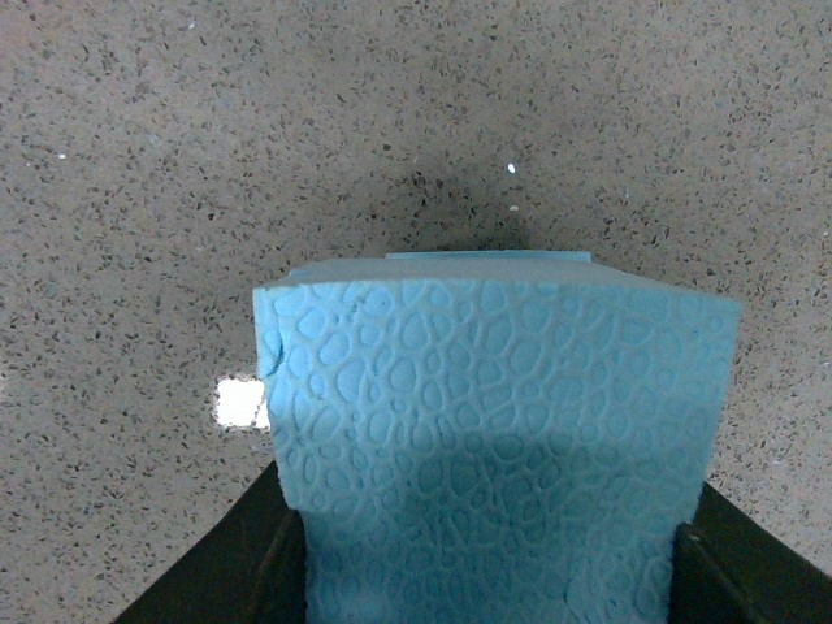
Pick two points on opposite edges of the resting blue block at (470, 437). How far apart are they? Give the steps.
Physical size ~ 5.9 cm
Edge pixels: (273, 437), (714, 437)
Size in pixels = 714 - 273 = 441 px
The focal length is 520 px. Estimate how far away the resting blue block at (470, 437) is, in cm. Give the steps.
Distance from the camera = focal length * physical size / size in pixels = 520 * 5.9 / 441 = 7.0 cm
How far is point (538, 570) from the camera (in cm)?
6.9
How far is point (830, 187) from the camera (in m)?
0.215
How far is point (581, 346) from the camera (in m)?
0.065
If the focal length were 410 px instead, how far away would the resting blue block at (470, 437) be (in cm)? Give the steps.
Distance from the camera = focal length * physical size / size in pixels = 410 * 5.9 / 441 = 5.5 cm
